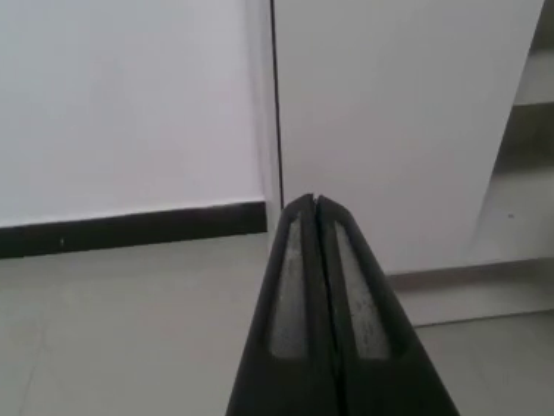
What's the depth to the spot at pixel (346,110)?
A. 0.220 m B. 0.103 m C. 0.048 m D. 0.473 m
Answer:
D
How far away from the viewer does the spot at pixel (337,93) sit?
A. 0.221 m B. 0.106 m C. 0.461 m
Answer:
C
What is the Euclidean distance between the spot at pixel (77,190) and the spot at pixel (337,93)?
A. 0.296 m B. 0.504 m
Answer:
B
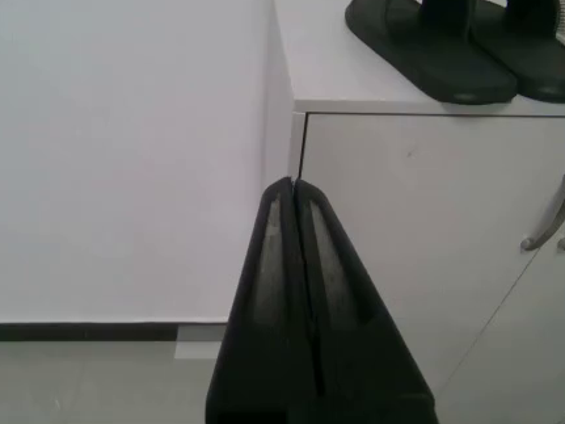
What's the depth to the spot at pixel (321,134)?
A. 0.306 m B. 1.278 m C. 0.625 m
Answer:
A
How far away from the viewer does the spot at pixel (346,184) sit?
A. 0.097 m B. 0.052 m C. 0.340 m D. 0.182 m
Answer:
C
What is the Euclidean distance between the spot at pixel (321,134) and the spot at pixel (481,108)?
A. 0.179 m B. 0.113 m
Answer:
B
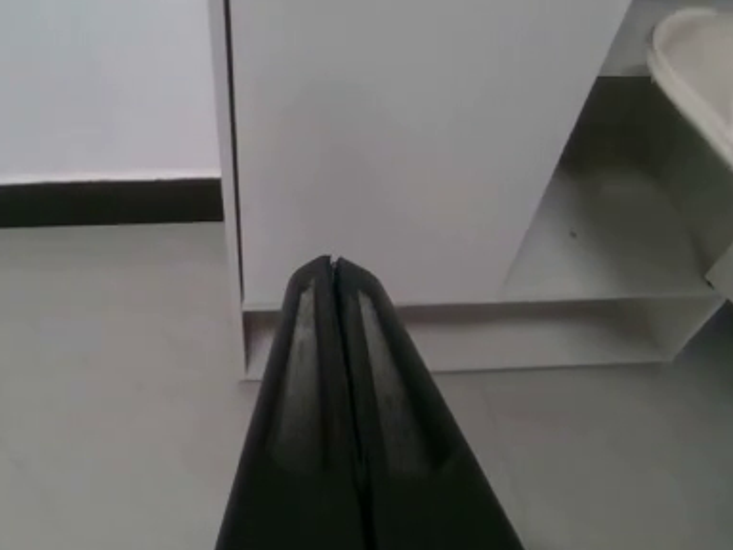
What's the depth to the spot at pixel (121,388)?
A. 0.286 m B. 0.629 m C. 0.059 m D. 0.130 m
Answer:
B
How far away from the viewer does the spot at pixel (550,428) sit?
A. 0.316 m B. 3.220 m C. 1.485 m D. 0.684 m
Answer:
D
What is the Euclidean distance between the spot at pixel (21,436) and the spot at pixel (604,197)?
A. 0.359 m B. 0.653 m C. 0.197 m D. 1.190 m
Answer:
B
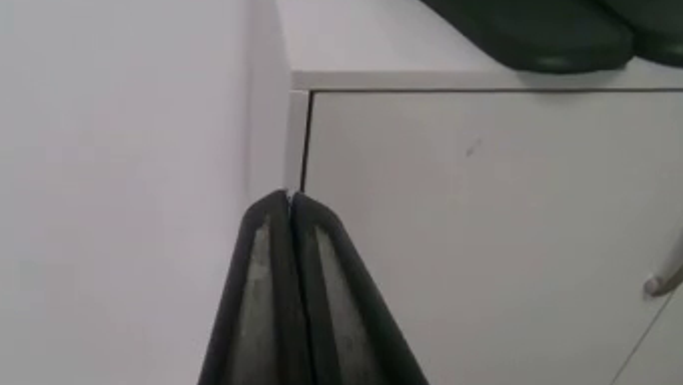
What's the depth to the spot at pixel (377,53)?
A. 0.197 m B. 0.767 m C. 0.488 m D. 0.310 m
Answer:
D
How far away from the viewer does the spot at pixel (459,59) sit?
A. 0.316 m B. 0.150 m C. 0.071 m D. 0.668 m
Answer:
A
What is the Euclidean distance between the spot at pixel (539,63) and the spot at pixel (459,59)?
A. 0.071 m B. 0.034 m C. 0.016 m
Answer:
B
